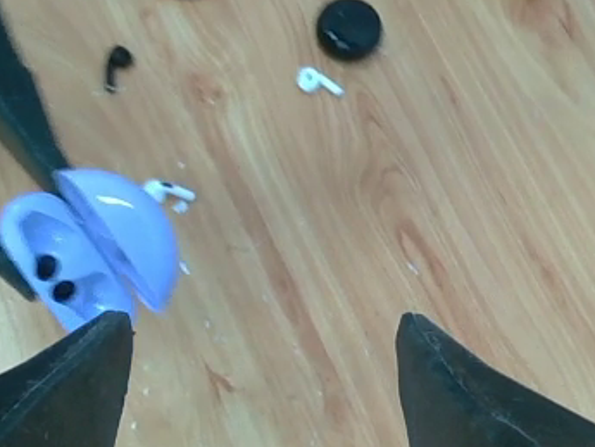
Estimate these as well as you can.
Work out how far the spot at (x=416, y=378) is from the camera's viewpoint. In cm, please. About 12.8 centimeters.
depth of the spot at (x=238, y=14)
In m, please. About 0.489 meters.
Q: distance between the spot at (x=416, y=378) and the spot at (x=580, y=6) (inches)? About 20.2 inches.
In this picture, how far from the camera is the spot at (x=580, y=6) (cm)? About 54.9 centimeters.
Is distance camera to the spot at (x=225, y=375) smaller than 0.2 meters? Nope.
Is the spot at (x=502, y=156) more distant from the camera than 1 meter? Nope.
